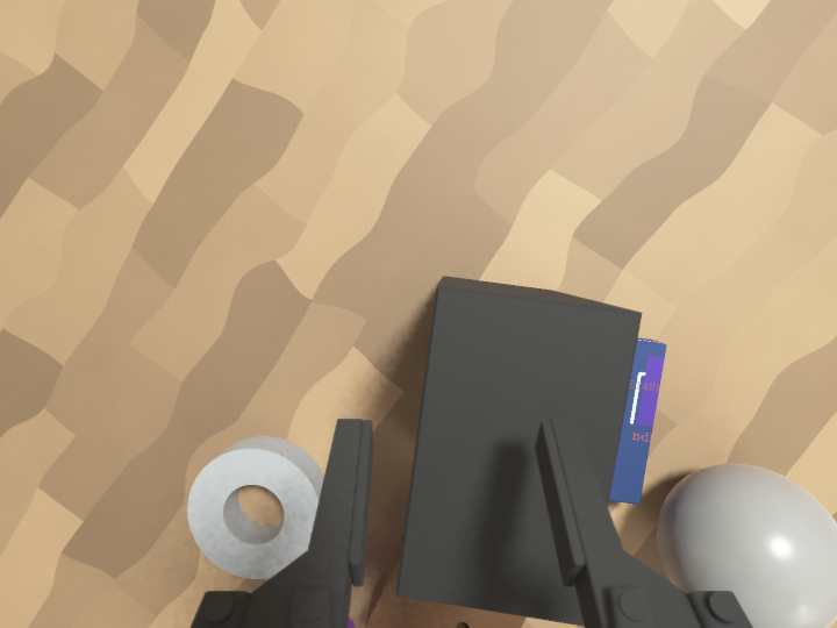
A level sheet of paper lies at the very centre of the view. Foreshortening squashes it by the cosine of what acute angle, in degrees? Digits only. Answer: 7
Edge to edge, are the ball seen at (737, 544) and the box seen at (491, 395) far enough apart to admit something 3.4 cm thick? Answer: Yes
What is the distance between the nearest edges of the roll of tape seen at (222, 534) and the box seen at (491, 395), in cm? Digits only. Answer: 5.5
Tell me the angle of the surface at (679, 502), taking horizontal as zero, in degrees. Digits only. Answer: 89
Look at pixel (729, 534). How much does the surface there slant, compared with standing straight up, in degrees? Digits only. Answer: 40
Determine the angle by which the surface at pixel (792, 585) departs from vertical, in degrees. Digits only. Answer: 80
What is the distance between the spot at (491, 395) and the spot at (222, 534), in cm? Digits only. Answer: 19.5
